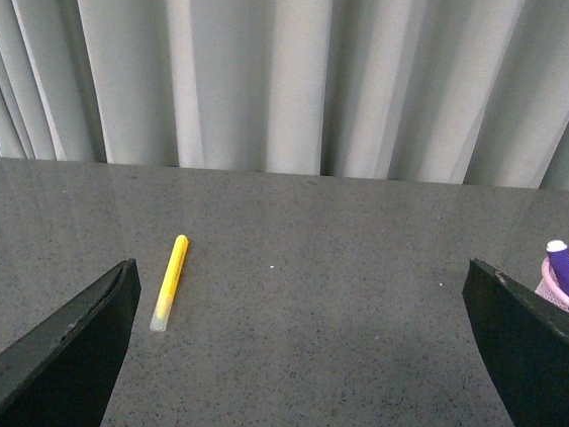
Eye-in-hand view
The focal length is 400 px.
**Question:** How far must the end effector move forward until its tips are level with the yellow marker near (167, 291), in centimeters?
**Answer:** 23.2cm

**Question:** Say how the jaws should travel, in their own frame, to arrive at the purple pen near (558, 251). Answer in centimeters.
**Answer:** Right: 24.5cm / down: 14.5cm / forward: 19.1cm

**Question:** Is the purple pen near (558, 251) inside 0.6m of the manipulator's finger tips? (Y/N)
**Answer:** Y

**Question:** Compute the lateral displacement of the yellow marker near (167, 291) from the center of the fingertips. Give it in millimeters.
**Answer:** Left: 105mm

